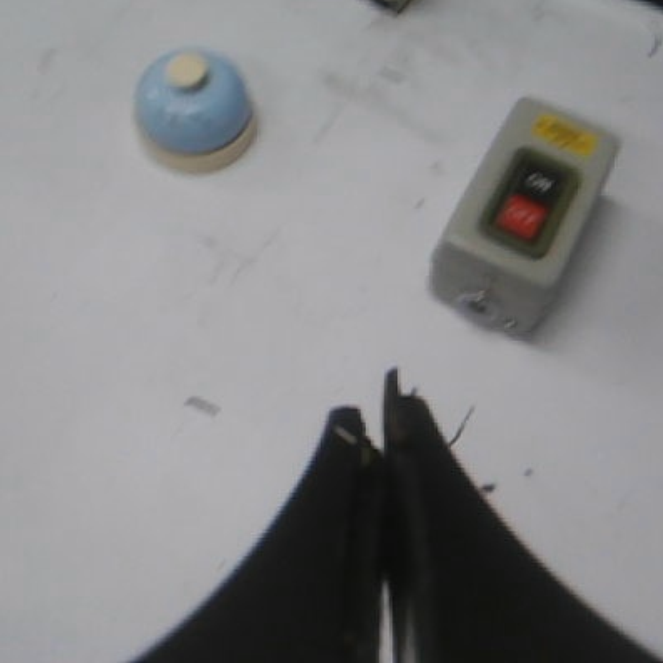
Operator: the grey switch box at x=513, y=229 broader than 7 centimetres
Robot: No.
